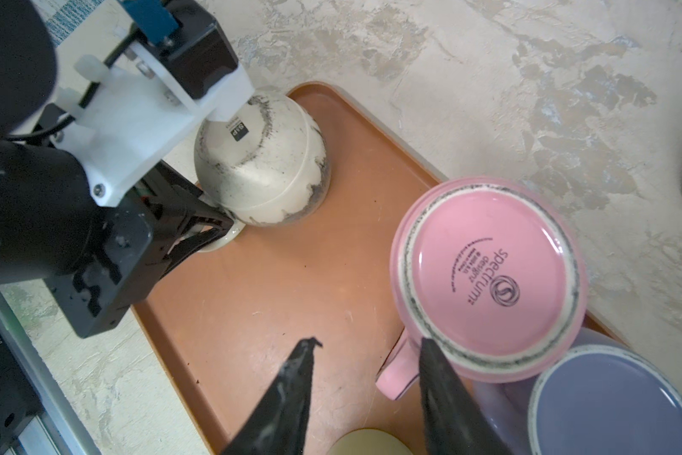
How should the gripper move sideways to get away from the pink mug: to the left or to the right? Left.
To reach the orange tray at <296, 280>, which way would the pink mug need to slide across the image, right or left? Left.
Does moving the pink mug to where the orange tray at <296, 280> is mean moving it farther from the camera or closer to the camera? Farther.
